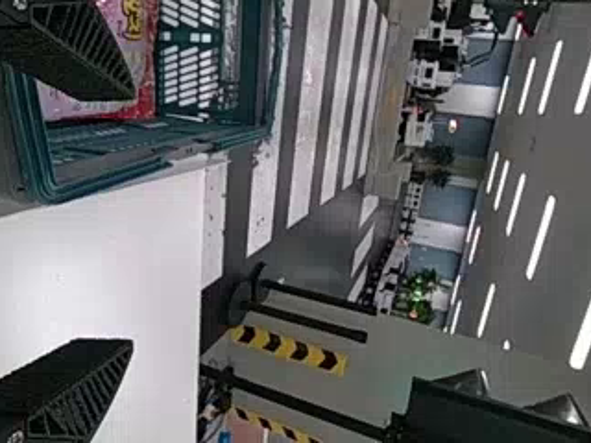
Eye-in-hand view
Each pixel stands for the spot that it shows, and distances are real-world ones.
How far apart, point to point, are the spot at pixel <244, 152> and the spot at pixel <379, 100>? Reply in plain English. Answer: approx 4.45 m
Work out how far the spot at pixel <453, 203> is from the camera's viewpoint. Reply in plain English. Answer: I'd estimate 14.50 m.
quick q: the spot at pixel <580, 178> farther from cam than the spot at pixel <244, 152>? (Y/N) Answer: Y.
